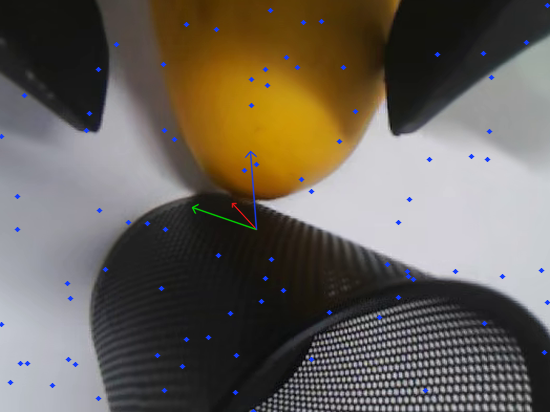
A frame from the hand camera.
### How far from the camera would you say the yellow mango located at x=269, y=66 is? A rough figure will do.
11 centimeters.

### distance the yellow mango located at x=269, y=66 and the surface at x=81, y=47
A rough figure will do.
4 centimeters.

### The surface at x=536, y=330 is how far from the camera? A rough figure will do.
9 centimeters.

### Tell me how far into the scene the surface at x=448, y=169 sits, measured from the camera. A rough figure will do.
20 centimeters.

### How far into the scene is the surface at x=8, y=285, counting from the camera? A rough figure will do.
14 centimeters.

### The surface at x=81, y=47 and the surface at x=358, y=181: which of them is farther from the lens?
The surface at x=358, y=181.

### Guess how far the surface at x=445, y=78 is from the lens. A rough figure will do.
9 centimeters.

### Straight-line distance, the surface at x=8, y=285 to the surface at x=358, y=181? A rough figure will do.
12 centimeters.

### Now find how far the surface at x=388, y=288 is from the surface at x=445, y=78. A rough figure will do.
4 centimeters.

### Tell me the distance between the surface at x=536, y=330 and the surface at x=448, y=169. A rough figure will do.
12 centimeters.

